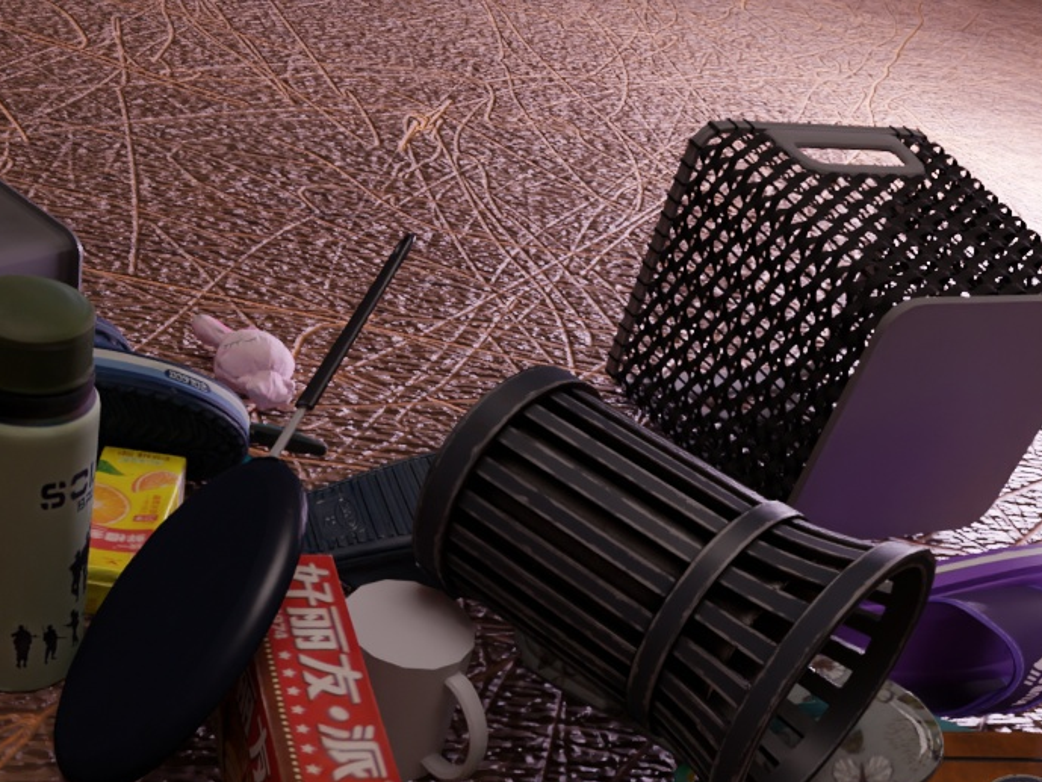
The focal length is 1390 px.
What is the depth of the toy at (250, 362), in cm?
109.4
